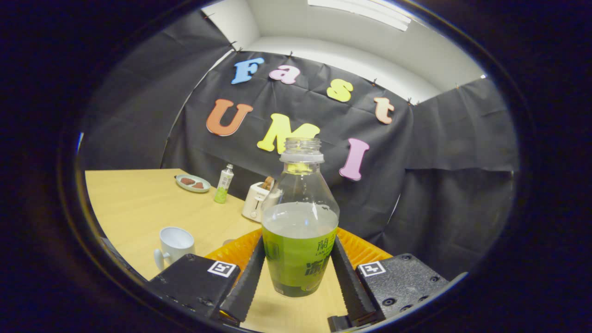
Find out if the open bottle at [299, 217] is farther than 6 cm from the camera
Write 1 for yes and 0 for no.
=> 1
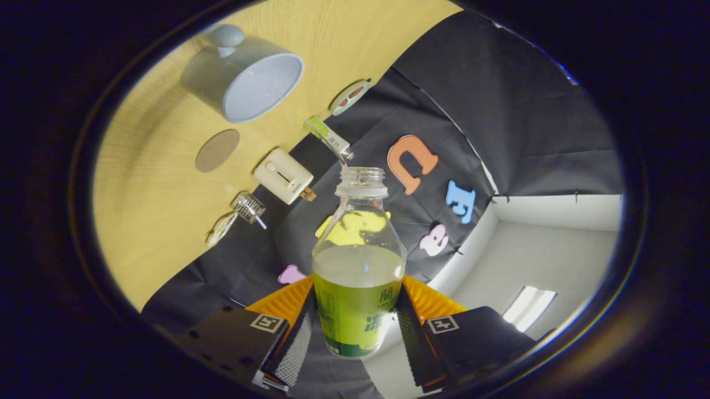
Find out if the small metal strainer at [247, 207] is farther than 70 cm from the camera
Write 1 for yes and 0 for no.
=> 0
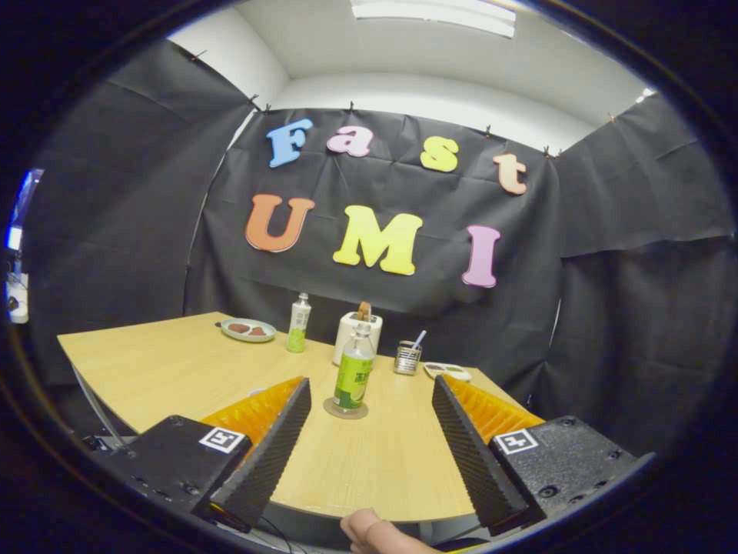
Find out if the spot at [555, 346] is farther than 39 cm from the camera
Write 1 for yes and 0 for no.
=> 1
